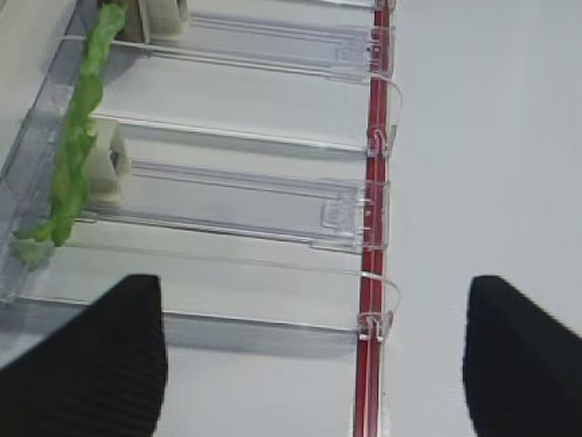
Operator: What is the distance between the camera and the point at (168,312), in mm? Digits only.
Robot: 302
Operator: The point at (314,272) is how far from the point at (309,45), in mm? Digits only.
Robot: 154
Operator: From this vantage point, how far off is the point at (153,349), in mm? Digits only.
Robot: 118
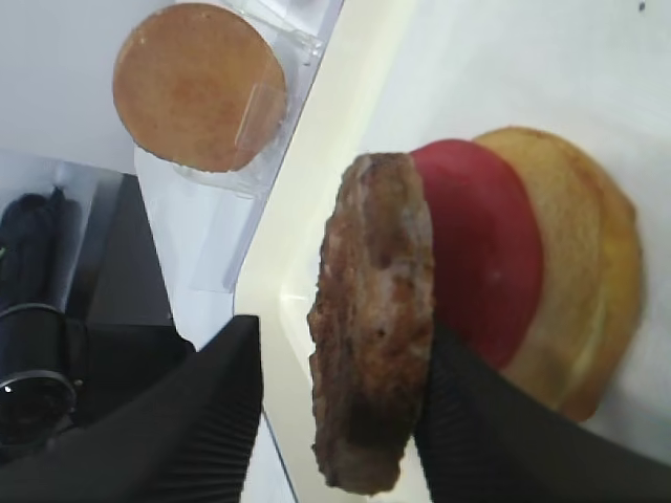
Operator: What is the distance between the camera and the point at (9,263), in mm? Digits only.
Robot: 1223
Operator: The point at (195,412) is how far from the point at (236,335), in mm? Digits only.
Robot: 28
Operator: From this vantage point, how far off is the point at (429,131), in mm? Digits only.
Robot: 205
